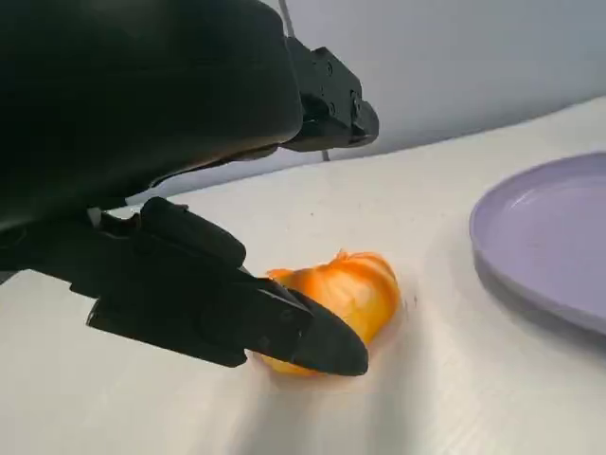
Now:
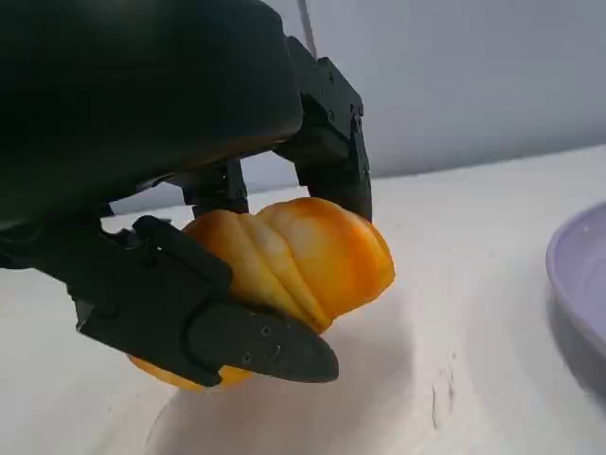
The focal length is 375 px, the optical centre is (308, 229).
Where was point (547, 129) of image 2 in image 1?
[498, 108]
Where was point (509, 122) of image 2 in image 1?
[468, 105]
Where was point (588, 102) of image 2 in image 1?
[528, 85]
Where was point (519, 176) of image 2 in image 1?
[476, 150]
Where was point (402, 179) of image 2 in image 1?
[384, 157]
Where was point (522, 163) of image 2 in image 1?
[479, 137]
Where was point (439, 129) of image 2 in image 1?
[412, 113]
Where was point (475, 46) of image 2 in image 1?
[436, 46]
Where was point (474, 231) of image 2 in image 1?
[440, 199]
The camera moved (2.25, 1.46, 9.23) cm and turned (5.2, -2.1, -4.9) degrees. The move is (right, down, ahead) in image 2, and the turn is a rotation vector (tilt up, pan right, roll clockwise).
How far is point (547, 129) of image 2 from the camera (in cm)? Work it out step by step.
Match in image 1: (498, 108)
Lens distortion: small
Without the rotation = (498, 108) rotated by (-5.2, 2.1, 4.9) degrees = (519, 160)
Disparity in y = 160 - 129 = 31 px
Pixels from centre = 160 - 229 = -69 px
Depth = (focal length × move down - pixels from centre × move ahead) / disparity = (375 × 1.46 - (-69) × 9.23) / 31 = (547.5 - (-636.87)) / 31 = 1184.37 / 31 = 38.2 cm
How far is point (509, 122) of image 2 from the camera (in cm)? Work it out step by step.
Match in image 1: (468, 105)
Lens distortion: small
Without the rotation = (468, 105) rotated by (-5.2, 2.1, 4.9) degrees = (489, 154)
Disparity in y = 154 - 122 = 32 px
Pixels from centre = 154 - 229 = -75 px
Depth = (focal length × move down - pixels from centre × move ahead) / disparity = (375 × 1.46 - (-75) × 9.23) / 32 = (547.5 - (-692.25)) / 32 = 1239.75 / 32 = 38.7 cm
